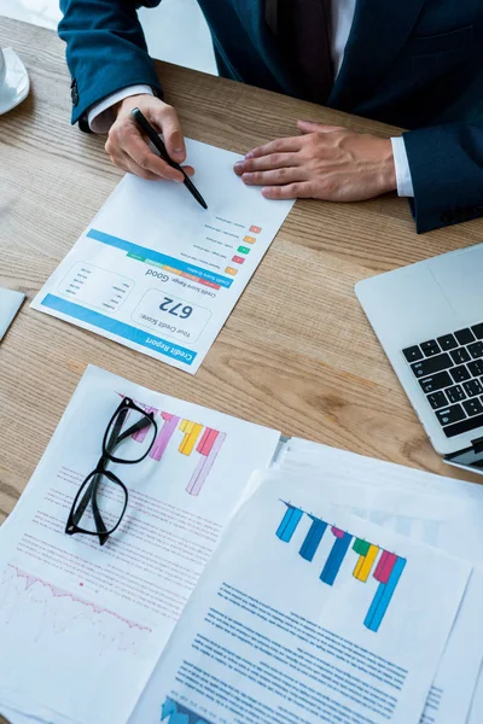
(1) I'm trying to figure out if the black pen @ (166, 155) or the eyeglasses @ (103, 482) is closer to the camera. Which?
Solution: the eyeglasses
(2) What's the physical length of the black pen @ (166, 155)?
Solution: 13.5 centimetres
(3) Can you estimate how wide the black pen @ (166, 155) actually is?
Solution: 0.8 centimetres
